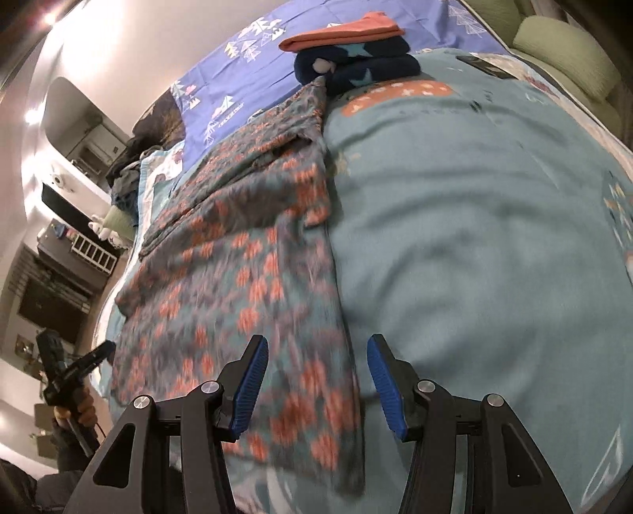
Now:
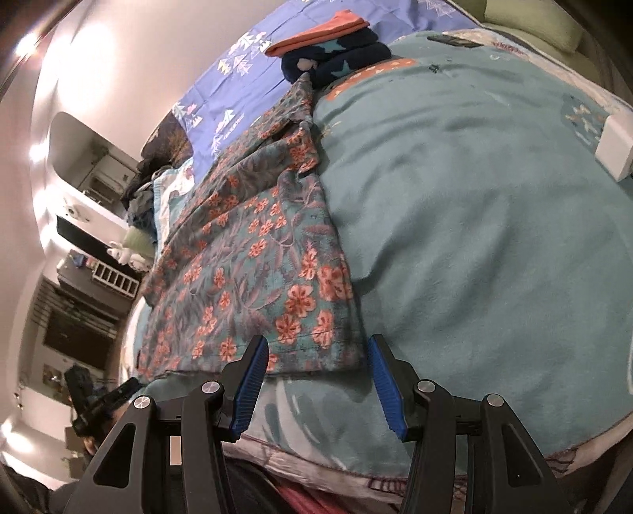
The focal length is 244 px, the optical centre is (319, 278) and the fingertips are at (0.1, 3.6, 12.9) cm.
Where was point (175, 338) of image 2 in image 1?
[151, 373]
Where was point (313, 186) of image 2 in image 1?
[322, 252]
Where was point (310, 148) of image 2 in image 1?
[323, 194]
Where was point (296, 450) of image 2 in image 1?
out of view
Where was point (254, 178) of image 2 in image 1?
[246, 208]
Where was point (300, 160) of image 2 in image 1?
[307, 203]
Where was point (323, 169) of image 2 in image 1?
[335, 223]
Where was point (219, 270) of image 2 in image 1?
[201, 325]
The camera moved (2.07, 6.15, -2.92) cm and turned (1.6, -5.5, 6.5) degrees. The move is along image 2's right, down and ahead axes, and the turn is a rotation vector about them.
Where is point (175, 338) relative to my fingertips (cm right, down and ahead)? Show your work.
Match in image 1: (151, 373)
Lens distortion: too large to triangulate
Estimated depth ≈ 25.6 cm
Right of the camera ≈ -17.8 cm
Down from the camera ≈ 7.3 cm
From the fingertips = (right, down, depth) − fingertips = (-17.8, 7.3, 25.6) − (0.1, 3.6, 12.9) = (-17.9, 3.7, 12.7) cm
Between the fingers? no
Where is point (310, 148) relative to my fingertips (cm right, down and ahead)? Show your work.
Match in image 1: (323, 194)
Lens distortion: too large to triangulate
Estimated depth ≈ 21.4 cm
Right of the camera ≈ -0.9 cm
Down from the camera ≈ -12.8 cm
From the fingertips = (right, down, depth) − fingertips = (-0.9, -12.8, 21.4) − (0.1, 3.6, 12.9) = (-1.0, -16.4, 8.5) cm
Between the fingers? no
